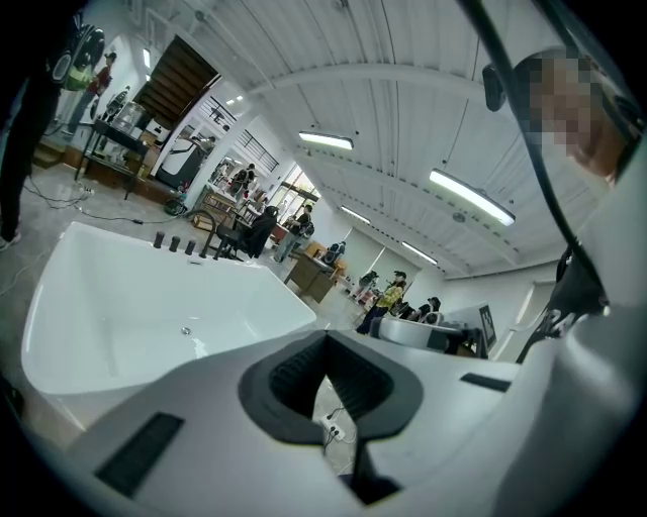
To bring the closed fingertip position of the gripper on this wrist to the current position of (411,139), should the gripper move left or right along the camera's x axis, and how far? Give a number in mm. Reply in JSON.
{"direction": "right", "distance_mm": 1072}

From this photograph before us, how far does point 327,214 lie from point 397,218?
2091 millimetres

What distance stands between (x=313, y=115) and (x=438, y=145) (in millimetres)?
1945

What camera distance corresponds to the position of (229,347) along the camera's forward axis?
2.729 feet

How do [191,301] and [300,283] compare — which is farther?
[300,283]

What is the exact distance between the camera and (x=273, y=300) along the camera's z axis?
119.8cm

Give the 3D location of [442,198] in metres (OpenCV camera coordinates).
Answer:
(1.883, -0.935, 1.993)

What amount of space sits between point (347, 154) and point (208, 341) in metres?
3.320

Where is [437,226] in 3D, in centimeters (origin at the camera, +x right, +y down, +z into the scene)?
(242.0, -64.8, 280.7)

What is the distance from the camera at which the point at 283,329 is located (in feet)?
3.574

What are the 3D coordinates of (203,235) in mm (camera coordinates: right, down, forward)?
(-1963, -344, 2101)

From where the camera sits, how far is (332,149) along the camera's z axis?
8.894ft

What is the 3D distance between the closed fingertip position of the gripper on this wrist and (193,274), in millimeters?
996

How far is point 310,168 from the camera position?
3.948 metres

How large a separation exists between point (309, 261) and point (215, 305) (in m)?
1.670

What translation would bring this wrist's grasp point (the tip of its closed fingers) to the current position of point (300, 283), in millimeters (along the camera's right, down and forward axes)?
(-399, 389, 2393)

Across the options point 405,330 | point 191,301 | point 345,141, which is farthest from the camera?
point 345,141

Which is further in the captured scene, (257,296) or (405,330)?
(257,296)

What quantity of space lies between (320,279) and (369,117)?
2.401 meters

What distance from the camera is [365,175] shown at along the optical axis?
2.574 m

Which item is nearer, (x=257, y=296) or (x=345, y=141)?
(x=257, y=296)

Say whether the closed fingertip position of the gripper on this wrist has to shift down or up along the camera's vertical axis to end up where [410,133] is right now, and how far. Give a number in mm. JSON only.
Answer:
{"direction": "up", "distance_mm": 1527}

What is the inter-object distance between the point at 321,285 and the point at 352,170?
2.222m

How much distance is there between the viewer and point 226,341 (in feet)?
2.791

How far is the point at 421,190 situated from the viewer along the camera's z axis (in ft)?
7.119

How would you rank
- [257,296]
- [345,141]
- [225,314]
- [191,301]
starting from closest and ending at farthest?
[191,301]
[225,314]
[257,296]
[345,141]

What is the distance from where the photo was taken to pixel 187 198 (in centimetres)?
212.6
